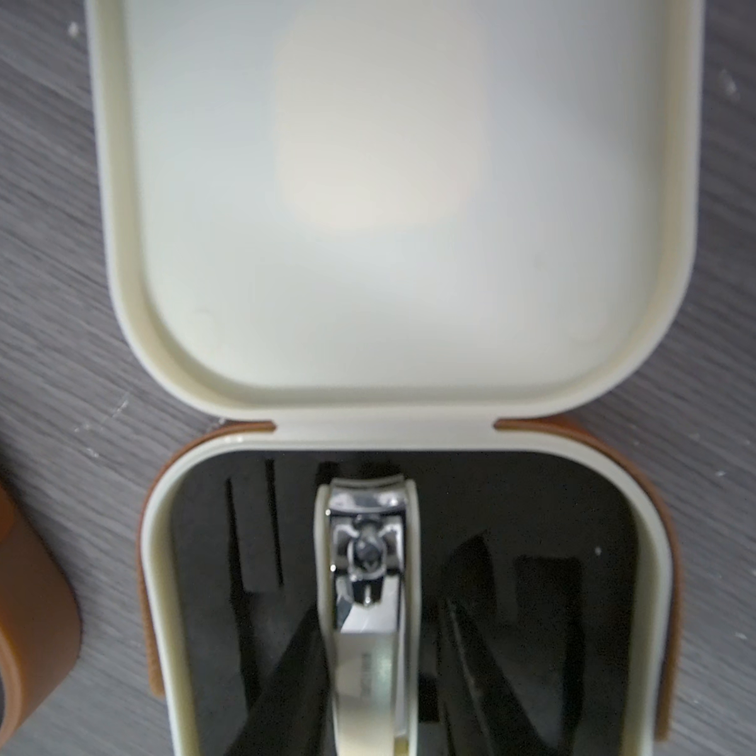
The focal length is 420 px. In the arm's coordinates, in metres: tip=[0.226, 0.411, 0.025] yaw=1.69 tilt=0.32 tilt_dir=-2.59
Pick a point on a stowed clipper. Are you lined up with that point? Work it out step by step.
Stowed clipper: at (368, 562)
Spot straight below the gripper: (404, 621)
Offset right in the picture ≈ -0.006 m
Offset up in the picture ≈ 0.020 m
Picture right, in the arm's axes = (cos(yaw), sin(yaw)) = (cos(1.69), sin(1.69)) = (-0.119, 0.993)
Picture up, in the arm's axes = (-sin(yaw), cos(yaw)) = (-0.993, -0.119)
Move = offset right · picture right + offset up · picture up = -0.006 · (-0.119, 0.993) + 0.020 · (-0.993, -0.119) = (-0.019, -0.008) m
Goal = tip + move = (0.226, 0.411) + (-0.019, -0.008) = (0.207, 0.403) m
Distance to move = √((-0.019)² + (-0.008)²) = 0.021 m
Lined up (within 0.02 m)? 0.021 ≥ 0.02, so no
